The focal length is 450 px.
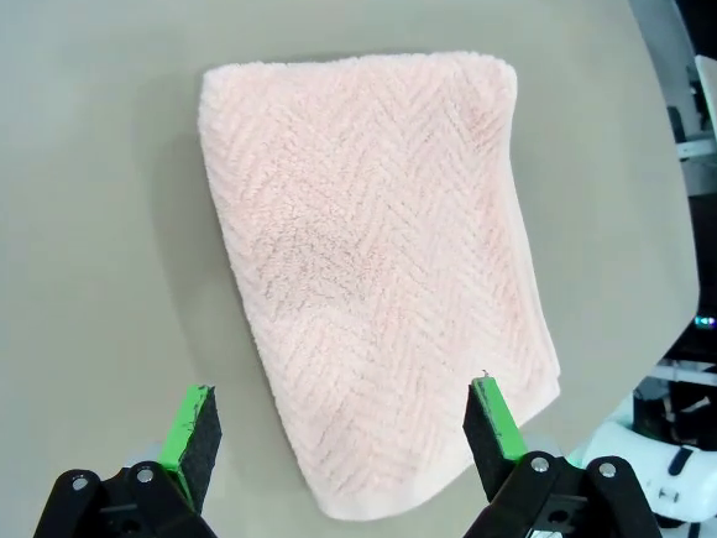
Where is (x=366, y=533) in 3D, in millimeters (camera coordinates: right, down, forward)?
(7, 193, 289)

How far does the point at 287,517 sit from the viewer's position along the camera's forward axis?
26.1cm

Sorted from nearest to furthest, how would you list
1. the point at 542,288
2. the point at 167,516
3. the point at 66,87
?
the point at 167,516, the point at 66,87, the point at 542,288

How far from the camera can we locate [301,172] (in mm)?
210

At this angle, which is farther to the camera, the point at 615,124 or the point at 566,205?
the point at 615,124

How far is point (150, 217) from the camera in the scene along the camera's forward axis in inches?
8.97

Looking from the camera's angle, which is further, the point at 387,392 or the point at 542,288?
the point at 542,288

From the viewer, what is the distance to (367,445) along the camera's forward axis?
0.22 metres

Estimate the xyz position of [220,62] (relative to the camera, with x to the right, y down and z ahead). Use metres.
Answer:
(-0.084, -0.127, 0.247)

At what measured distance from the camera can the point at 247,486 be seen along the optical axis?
0.25 m

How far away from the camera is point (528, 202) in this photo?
373mm

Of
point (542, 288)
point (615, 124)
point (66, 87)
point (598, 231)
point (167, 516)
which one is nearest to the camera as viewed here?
point (167, 516)

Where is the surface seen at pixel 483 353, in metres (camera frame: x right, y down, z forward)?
(0.077, 0.051, 0.263)

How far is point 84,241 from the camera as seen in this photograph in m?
0.21

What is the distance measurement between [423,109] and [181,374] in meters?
0.20

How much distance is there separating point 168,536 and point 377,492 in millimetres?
168

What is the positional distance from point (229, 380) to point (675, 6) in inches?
176.07

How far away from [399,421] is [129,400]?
0.489ft

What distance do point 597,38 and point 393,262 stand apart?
1.541ft

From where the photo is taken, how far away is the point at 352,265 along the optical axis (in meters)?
0.22

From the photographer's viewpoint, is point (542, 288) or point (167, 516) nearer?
point (167, 516)

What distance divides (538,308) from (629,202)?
29.3 centimetres

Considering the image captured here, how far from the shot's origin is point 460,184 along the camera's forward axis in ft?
0.86
